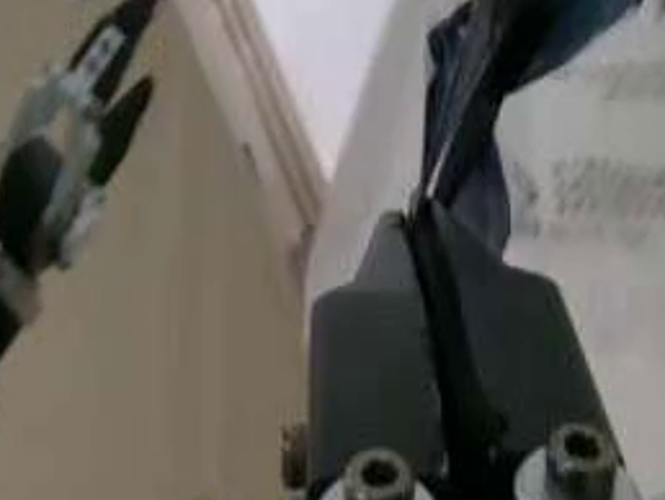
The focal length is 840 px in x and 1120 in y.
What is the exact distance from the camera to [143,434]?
82.02 inches

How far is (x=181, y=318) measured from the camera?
7.180ft

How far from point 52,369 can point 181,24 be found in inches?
32.61

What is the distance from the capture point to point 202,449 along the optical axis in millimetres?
2140

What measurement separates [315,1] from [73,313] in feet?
4.28

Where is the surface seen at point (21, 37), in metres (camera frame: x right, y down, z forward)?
(-0.826, -0.423, 2.225)

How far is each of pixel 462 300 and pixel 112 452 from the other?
2037mm

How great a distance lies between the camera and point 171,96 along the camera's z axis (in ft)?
7.61

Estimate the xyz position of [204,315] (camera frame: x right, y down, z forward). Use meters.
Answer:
(-0.337, 0.131, 2.216)

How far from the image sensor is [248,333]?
225.7 centimetres

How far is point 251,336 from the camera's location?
88.93 inches

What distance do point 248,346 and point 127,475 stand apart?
0.41m

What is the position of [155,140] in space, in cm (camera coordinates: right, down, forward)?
(-47.7, -22.0, 226.8)

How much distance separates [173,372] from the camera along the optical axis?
7.055 ft

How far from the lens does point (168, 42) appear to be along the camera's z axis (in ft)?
7.74

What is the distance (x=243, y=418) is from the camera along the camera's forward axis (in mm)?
2207
